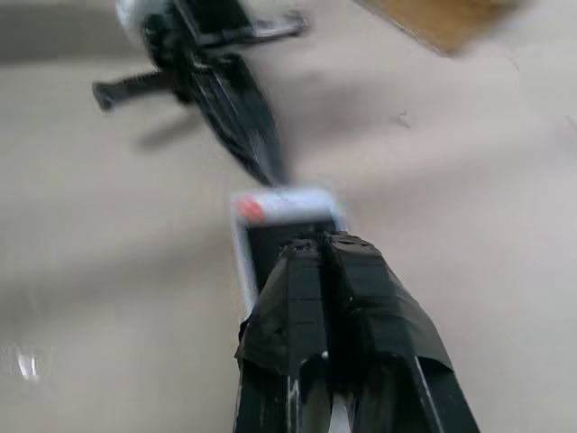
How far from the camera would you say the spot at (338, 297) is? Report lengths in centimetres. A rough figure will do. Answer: 7 centimetres from the camera.
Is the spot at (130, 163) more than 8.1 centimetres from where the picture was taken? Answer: Yes.
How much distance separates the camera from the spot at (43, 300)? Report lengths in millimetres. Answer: 162 millimetres from the camera.
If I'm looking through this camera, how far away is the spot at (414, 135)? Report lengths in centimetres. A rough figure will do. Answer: It's 22 centimetres away.
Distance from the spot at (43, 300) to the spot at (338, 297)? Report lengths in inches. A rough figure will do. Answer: About 6 inches apart.
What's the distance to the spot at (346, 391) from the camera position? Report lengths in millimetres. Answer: Around 62 millimetres.
